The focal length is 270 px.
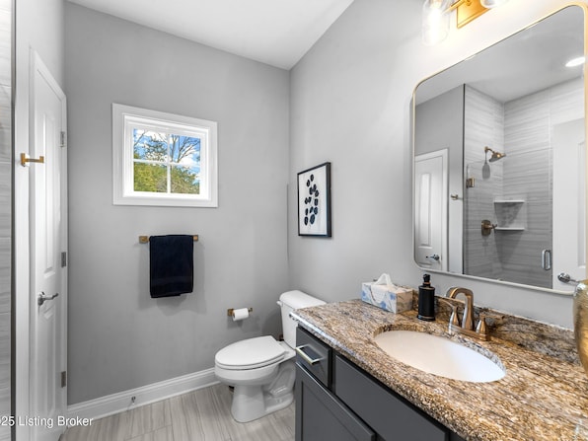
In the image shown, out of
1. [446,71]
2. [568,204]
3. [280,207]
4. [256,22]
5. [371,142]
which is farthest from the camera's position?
[280,207]

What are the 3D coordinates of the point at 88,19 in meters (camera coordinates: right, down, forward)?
(-1.37, -1.34, 1.77)

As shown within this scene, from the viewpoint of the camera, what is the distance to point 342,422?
0.88 metres

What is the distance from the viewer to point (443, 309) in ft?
3.68

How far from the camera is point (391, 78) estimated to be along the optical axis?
144 cm

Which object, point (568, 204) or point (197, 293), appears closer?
point (568, 204)

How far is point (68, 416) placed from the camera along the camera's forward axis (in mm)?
1702

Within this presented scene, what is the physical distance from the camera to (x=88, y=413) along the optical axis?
1.75 meters

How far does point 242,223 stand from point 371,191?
1.17m

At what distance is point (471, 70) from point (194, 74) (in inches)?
75.0

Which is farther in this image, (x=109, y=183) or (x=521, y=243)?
(x=109, y=183)

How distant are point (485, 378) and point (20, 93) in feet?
6.66

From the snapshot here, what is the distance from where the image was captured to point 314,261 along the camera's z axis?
211 centimetres

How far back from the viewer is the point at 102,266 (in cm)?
181

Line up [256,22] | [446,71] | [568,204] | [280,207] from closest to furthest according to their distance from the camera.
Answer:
[568,204]
[446,71]
[256,22]
[280,207]

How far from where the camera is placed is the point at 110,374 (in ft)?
5.99

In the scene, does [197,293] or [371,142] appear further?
[197,293]

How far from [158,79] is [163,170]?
67 centimetres

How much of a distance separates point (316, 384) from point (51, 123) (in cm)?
189

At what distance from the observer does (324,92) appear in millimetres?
2006

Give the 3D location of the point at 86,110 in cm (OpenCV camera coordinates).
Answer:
(-138, -73, 177)

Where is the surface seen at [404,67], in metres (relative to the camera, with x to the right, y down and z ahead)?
(0.56, -0.78, 1.36)

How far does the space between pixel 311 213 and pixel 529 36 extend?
1.48 meters
